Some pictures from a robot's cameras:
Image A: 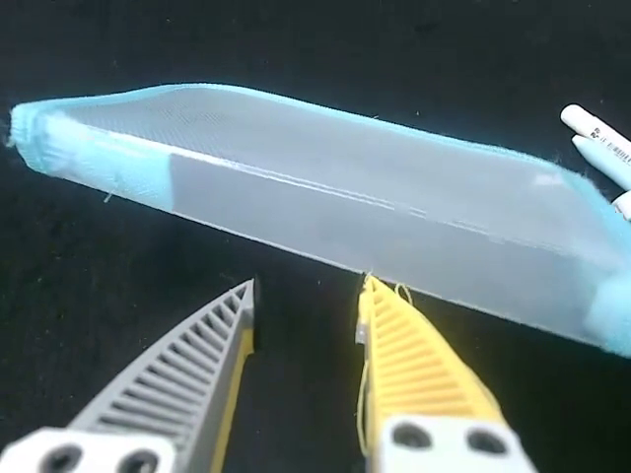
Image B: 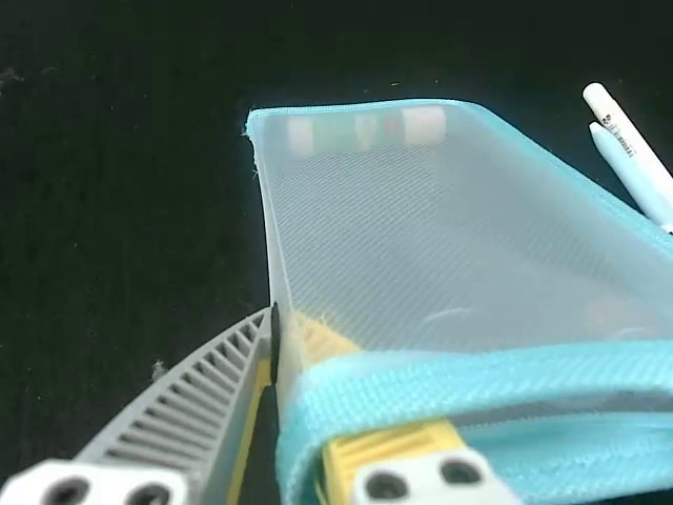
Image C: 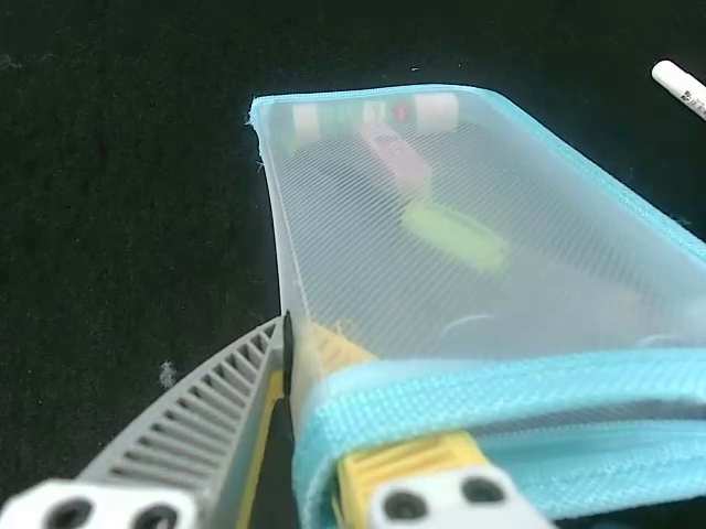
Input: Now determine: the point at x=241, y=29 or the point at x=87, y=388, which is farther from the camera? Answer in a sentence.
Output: Comparing how far the point at x=241, y=29 and the point at x=87, y=388 are from the camera, the farther is the point at x=241, y=29.
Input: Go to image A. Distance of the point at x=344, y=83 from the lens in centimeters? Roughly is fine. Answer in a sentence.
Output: As far as I can tell, the point at x=344, y=83 is 30 cm from the camera.
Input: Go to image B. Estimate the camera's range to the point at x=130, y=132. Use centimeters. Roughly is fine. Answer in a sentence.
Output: The point at x=130, y=132 lies at roughly 28 cm from the camera.
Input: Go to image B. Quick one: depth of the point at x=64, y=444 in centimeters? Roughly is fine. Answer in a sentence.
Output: The estimated depth of the point at x=64, y=444 from the camera is 24 cm.
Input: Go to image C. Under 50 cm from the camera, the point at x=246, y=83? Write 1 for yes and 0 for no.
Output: 1
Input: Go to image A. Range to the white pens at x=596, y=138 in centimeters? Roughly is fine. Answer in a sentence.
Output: In camera coordinates, the white pens at x=596, y=138 have a depth of 26 cm.
